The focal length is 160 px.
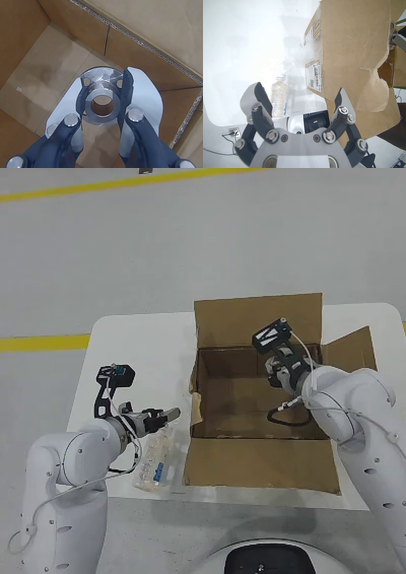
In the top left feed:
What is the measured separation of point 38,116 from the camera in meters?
0.333

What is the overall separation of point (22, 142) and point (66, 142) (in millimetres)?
239

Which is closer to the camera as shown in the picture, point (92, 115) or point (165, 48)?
point (92, 115)

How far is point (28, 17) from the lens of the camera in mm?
272

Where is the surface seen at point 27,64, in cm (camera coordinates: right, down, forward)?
(-16.5, -4.2, 34.2)

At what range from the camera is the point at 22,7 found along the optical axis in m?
0.245

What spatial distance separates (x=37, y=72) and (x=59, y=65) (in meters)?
0.050

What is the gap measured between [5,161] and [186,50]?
0.268 metres

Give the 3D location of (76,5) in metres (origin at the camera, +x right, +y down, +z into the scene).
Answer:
(-0.034, -0.099, 0.197)

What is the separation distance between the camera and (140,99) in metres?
0.100

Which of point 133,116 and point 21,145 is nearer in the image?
point 133,116

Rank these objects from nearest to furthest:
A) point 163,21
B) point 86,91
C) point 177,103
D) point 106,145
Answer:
point 86,91, point 163,21, point 177,103, point 106,145

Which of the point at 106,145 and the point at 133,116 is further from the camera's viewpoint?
the point at 106,145

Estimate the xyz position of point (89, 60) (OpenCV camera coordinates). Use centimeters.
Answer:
(-2.9, -4.9, 34.1)

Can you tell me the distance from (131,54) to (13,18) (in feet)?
0.637

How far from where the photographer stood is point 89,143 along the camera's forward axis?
0.329 m

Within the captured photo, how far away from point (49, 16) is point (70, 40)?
0.065m

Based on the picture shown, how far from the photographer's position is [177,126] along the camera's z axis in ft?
0.628

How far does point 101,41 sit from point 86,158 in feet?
0.780

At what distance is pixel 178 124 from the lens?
191 millimetres

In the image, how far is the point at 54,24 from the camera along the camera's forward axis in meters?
0.346

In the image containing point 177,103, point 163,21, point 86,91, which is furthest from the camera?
point 177,103

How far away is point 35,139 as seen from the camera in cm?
31.0
